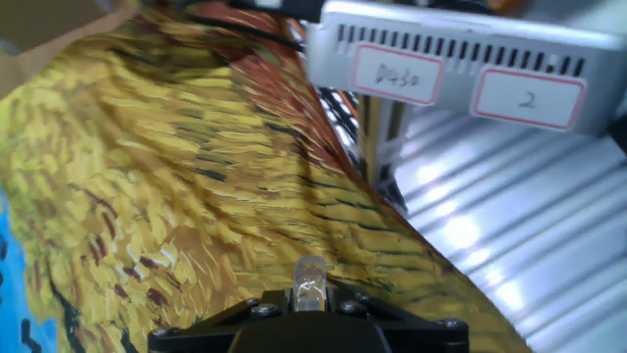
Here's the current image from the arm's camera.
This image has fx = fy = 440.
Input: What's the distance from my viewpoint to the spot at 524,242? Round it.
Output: 0.47m
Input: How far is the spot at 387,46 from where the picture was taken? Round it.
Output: 0.12m
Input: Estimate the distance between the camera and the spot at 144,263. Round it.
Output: 0.49m
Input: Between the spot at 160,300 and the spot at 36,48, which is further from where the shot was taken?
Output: The spot at 36,48
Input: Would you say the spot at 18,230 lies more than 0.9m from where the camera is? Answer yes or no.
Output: No
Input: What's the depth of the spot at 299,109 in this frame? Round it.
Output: 0.53m
